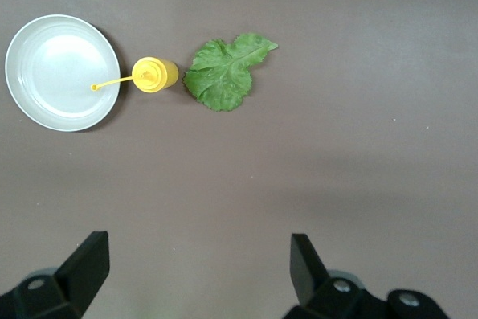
(1) Quick one: gripper-relative move to the lettuce leaf near x=218, y=78, all three components?
Solution: Looks like 6 millimetres right, 101 millimetres up and 394 millimetres forward.
